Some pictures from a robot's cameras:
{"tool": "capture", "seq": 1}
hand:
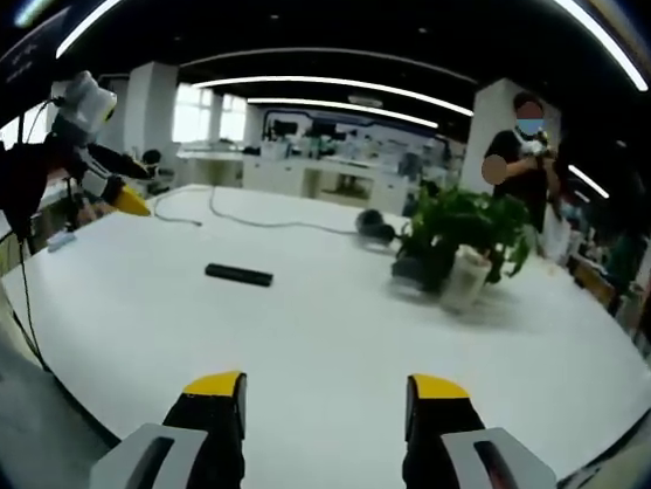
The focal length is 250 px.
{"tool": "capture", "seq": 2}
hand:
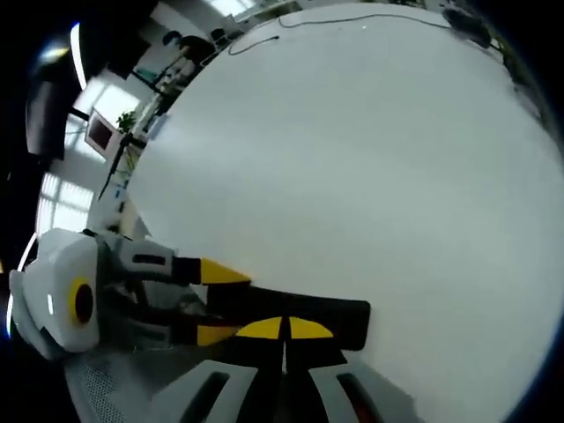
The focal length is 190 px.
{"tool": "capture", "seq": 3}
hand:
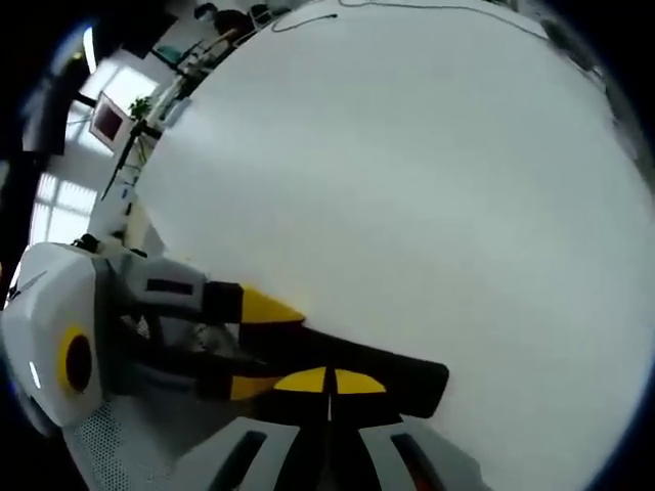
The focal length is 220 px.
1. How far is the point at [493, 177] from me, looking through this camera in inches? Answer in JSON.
{"estimate_in": 4.5}
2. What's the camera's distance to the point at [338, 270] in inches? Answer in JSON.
{"estimate_in": 5.9}
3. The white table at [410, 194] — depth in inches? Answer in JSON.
{"estimate_in": 5.4}
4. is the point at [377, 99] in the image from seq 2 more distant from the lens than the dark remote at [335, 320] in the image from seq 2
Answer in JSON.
{"estimate": true}
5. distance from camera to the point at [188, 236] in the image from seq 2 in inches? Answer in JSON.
{"estimate_in": 9.2}
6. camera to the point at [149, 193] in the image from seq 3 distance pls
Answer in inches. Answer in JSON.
{"estimate_in": 14.3}
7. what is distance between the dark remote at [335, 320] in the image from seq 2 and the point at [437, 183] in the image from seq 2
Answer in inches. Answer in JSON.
{"estimate_in": 5.2}
